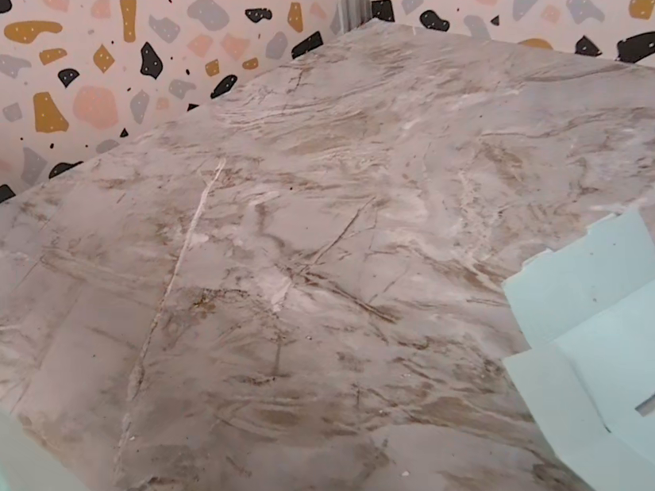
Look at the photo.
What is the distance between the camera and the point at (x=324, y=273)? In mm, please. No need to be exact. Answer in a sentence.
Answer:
The depth of the point at (x=324, y=273) is 399 mm.
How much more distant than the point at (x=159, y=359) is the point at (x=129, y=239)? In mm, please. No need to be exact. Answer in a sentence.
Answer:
From the camera, the point at (x=129, y=239) is more distant than the point at (x=159, y=359) by 119 mm.
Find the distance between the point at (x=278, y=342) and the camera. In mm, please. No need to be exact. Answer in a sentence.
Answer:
The camera is separated from the point at (x=278, y=342) by 350 mm.
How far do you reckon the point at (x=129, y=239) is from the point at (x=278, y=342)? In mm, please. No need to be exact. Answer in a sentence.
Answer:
The point at (x=129, y=239) and the point at (x=278, y=342) sit about 199 mm from each other.
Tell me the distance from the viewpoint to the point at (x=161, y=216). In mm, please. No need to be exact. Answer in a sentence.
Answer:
In camera coordinates, the point at (x=161, y=216) has a depth of 487 mm.
